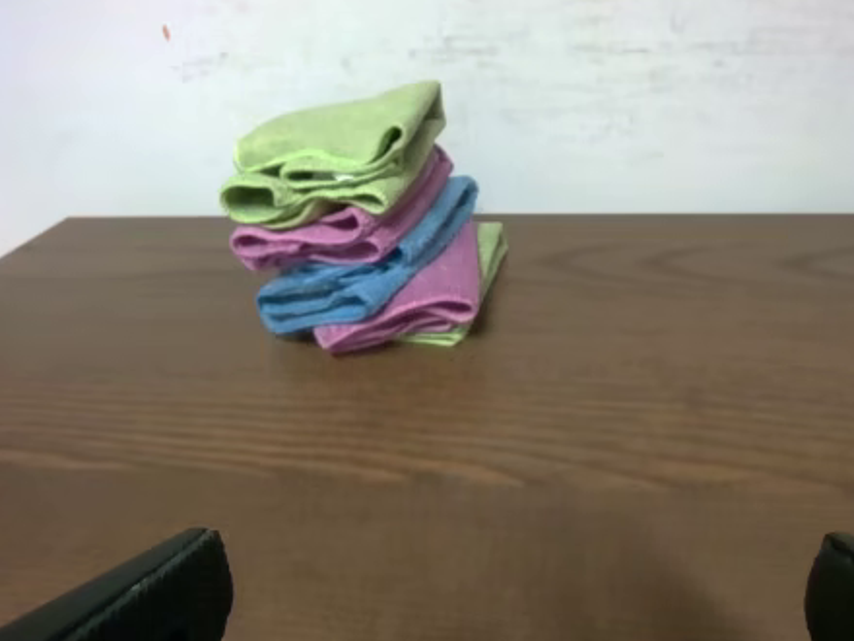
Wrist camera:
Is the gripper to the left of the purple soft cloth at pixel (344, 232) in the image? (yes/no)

no

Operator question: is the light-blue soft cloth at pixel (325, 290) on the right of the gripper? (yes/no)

no

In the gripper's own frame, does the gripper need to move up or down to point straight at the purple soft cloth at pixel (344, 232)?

Down.

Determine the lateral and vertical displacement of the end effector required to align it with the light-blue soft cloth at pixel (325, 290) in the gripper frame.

12.0 centimetres left, then 7.6 centimetres down.

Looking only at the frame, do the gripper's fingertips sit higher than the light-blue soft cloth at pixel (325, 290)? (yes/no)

No.

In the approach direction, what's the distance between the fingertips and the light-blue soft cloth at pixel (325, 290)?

30.6 centimetres forward.

